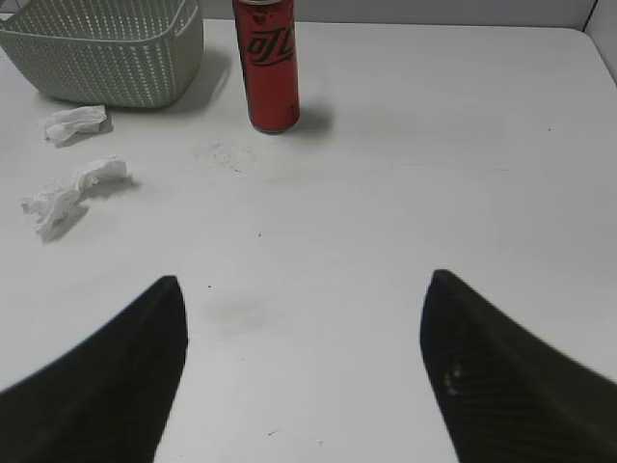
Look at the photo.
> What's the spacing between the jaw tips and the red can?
approx 15.2 inches
